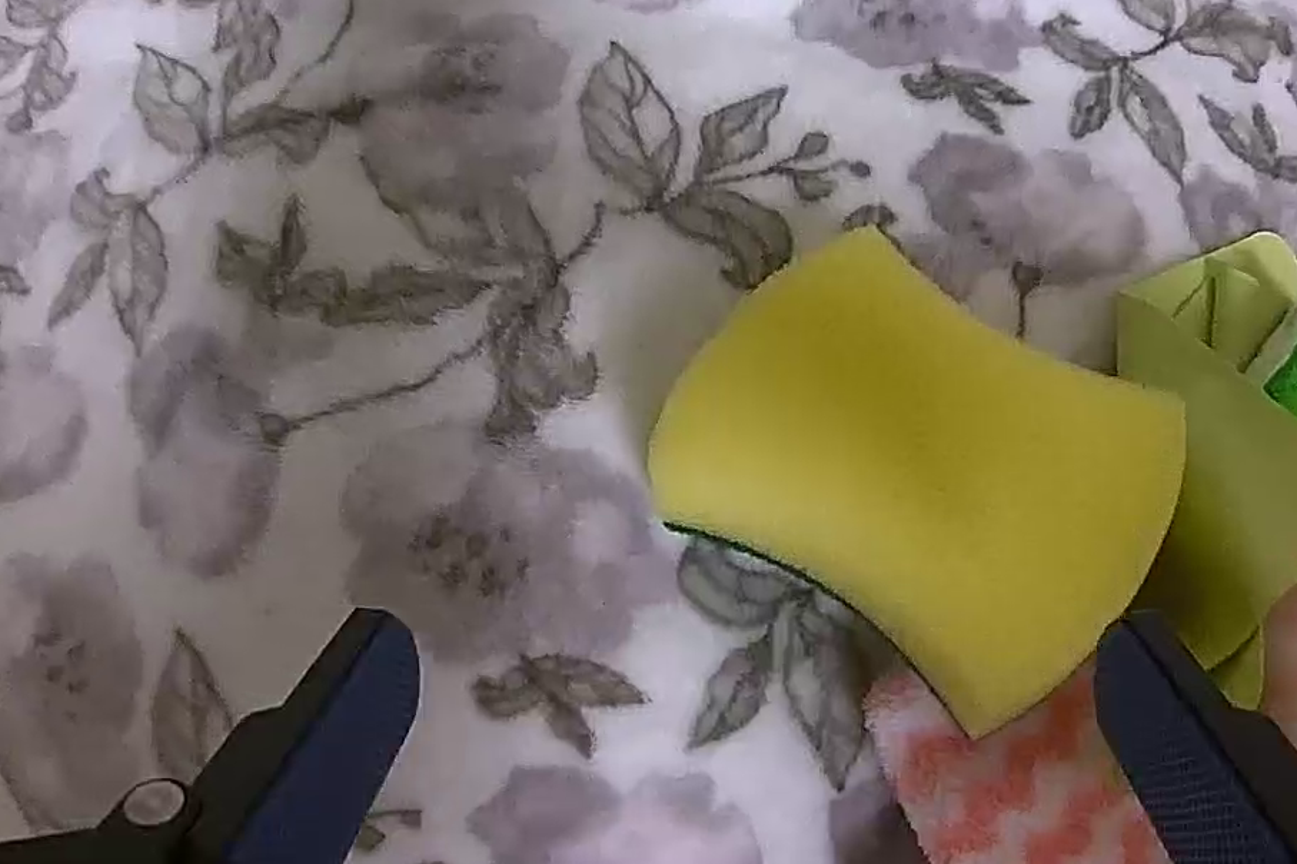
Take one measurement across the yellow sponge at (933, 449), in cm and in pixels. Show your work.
Actual span ≈ 6.3 cm
Edges: (833, 593), (1012, 337)
Span in pixels = sqrt((1012 - 833)^2 + (593 - 337)^2) = 312 px
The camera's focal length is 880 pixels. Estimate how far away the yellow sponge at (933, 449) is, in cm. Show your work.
Depth = focal length * actual span / span in pixels = 880 * 6.3 / 312 = 17.8 cm
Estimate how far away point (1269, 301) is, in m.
0.226
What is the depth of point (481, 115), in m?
0.223
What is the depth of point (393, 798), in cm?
17.2
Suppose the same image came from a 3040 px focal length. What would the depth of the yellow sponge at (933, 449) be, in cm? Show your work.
Depth = focal length * actual span / span in pixels = 3040 * 6.3 / 312 = 61.4 cm
